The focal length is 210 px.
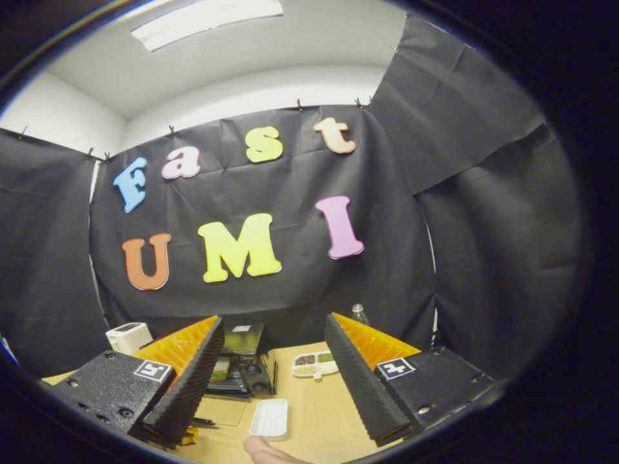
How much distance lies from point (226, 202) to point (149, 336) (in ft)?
2.704

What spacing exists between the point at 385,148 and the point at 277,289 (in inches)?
37.94

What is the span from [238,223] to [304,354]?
2.241 ft

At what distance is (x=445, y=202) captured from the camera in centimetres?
73.2

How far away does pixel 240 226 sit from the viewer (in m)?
0.890

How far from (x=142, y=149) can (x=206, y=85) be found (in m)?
1.227

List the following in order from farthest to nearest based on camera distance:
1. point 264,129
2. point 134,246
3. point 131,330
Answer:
point 264,129, point 134,246, point 131,330

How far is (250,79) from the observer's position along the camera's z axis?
1.377m

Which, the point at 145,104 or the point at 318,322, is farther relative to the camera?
the point at 145,104

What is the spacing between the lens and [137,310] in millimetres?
705

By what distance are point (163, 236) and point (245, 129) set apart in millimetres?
787

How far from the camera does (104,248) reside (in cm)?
71.1

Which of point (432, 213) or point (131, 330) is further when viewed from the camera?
point (432, 213)

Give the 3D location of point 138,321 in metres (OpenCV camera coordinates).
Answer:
(-0.837, 0.526, 0.692)

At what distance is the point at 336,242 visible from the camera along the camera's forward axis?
2.922 feet

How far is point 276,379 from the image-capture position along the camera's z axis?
0.476m

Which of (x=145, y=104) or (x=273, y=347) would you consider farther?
(x=145, y=104)

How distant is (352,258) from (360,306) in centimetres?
33.6

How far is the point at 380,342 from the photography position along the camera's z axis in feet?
0.337

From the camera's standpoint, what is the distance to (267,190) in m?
0.929

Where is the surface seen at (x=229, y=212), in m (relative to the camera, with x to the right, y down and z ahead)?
(-0.362, -0.105, 0.899)

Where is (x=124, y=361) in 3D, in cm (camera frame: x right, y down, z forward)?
(-7.9, 6.9, 4.6)

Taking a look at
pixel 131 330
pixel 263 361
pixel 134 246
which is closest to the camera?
pixel 263 361
